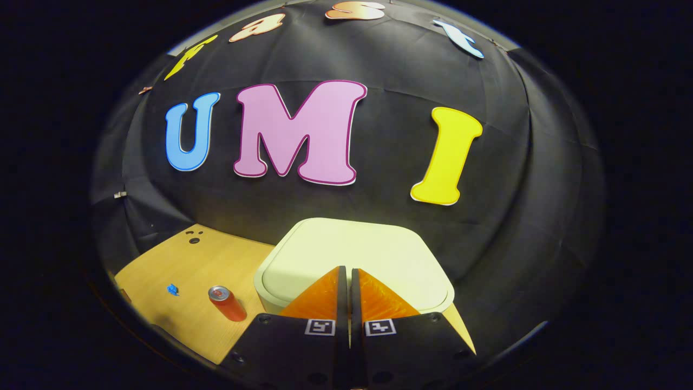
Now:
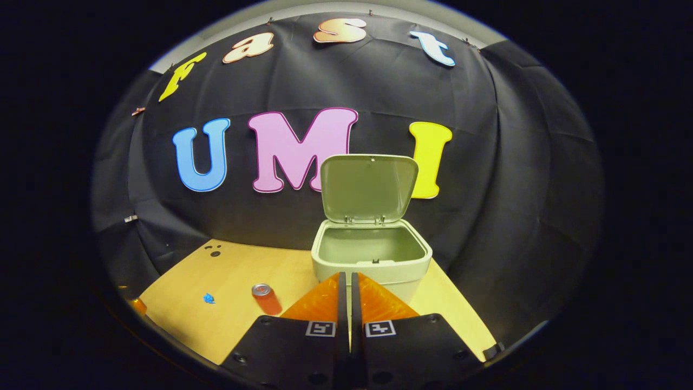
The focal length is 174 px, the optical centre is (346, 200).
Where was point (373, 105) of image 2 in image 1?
[387, 81]
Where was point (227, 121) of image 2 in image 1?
[217, 95]
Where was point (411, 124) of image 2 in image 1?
[434, 109]
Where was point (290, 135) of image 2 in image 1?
[280, 110]
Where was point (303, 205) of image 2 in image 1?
[289, 196]
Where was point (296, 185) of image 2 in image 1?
[282, 171]
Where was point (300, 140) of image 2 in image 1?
[291, 115]
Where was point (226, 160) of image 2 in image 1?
[210, 136]
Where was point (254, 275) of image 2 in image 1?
[227, 271]
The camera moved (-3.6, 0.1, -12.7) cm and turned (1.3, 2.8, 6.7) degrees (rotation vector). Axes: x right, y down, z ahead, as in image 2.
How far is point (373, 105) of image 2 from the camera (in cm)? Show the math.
Same point in image 1: (387, 81)
Lens distortion: too large to triangulate
Estimated depth ≈ 45.7 cm
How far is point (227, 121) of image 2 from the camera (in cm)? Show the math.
Same point in image 1: (217, 95)
Lens distortion: too large to triangulate
Estimated depth ≈ 43.3 cm
